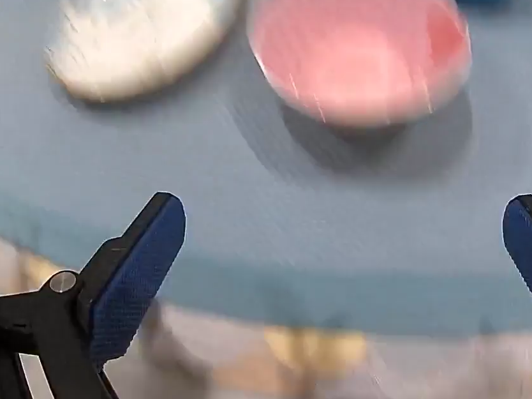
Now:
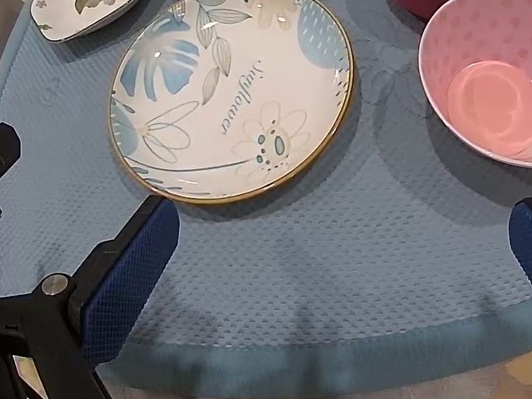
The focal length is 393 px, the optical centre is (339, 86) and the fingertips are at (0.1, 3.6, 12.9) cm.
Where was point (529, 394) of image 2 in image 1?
[286, 379]
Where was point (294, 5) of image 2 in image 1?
out of view
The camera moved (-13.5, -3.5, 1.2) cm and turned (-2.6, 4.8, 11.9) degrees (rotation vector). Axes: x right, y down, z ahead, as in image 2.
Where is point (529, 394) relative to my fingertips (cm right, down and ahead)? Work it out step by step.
In image 1: (286, 379)
Lens distortion: too large to triangulate
Depth ≈ 17.6 cm
Right of the camera ≈ 12.6 cm
Down from the camera ≈ 20.3 cm
Offset = (right, down, depth) - fingertips = (12.6, 20.3, 17.6) - (0.1, 3.6, 12.9) = (12.5, 16.7, 4.7) cm
Between the fingers? no
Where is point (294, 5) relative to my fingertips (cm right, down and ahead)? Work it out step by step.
In image 1: out of view, so can't triangulate
Depth ≈ 32.8 cm
Right of the camera = (x - centre x) × depth / focal length = (294 - 339) × 32.8 / 393 = -3.8 cm
Down from the camera = (y - centre y) × depth / focal length = (5 - 86) × 32.8 / 393 = -6.8 cm
Offset = (right, down, depth) - fingertips = (-3.8, -6.8, 32.8) - (0.1, 3.6, 12.9) = (-3.9, -10.4, 19.9) cm
Between the fingers? no
